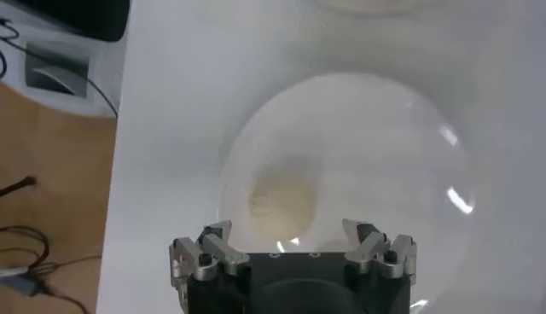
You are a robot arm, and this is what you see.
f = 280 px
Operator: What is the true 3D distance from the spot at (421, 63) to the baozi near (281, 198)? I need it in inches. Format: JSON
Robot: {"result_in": 9.2}
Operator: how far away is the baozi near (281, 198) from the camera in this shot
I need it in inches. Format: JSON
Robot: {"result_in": 13.1}
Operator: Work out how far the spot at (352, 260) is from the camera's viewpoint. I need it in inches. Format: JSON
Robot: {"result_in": 5.9}
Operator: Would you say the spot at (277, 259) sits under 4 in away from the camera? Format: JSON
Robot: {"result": false}
